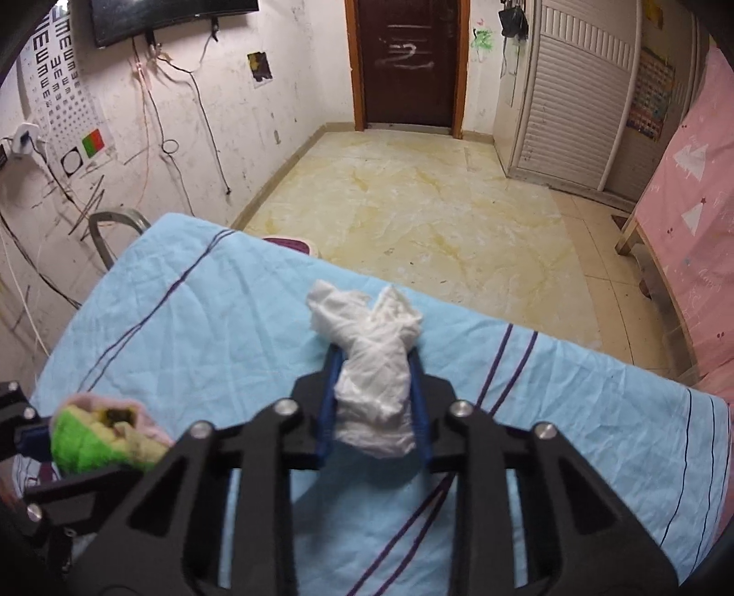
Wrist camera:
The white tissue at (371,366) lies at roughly 94 mm from the camera.
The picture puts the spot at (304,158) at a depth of 1878 mm.
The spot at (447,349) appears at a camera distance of 130 mm.
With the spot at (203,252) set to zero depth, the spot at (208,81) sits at 649 mm.
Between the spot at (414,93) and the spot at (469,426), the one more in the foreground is the spot at (469,426).
